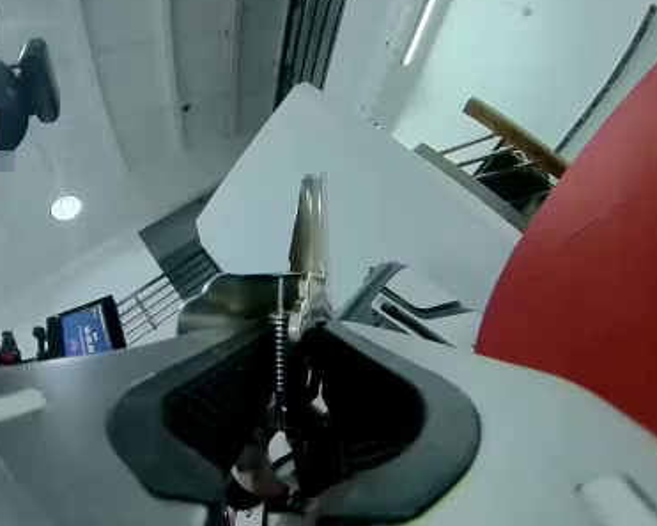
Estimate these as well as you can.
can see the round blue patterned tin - No.
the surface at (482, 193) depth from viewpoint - 1.26 m.
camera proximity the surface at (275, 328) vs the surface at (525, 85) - The surface at (275, 328).
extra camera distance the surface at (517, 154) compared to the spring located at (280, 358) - 2.18 m.
